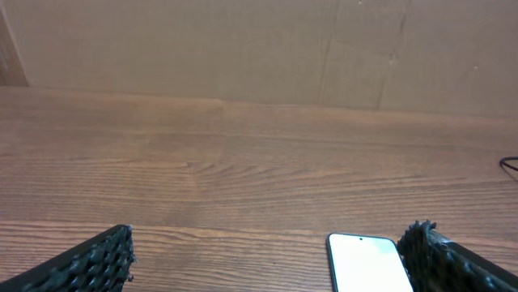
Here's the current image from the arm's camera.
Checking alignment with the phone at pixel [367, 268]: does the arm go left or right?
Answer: right
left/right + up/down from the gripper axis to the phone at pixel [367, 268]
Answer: 11.0 centimeters right, then 15.4 centimeters down
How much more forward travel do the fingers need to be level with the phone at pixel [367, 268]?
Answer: around 11.2 centimeters
